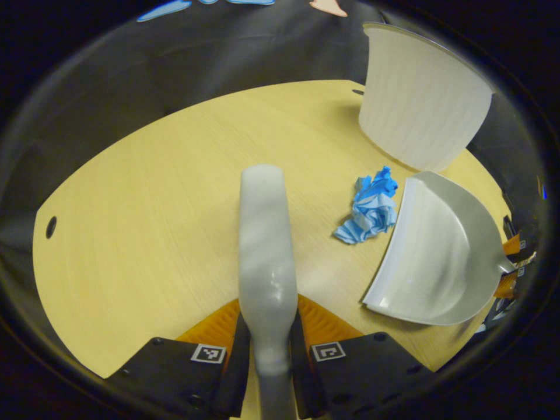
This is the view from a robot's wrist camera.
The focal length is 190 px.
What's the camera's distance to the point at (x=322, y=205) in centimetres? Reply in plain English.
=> Roughly 19.3 centimeters from the viewpoint.
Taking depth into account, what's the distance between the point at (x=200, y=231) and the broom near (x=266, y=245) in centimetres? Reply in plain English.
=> Straight line: 9.1 centimeters.
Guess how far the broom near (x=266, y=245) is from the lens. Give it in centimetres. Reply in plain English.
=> About 11.4 centimeters.
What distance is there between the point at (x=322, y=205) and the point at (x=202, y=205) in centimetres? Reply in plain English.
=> Close to 12.8 centimeters.
